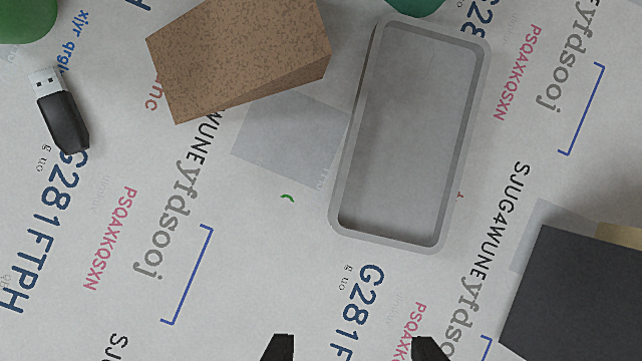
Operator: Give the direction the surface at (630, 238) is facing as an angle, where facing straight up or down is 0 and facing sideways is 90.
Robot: approximately 90°
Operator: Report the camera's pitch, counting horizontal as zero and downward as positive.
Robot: approximately 85°
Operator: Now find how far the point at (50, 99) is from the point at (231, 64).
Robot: approximately 8.3 cm
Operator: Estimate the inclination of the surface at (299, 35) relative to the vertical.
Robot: approximately 60°
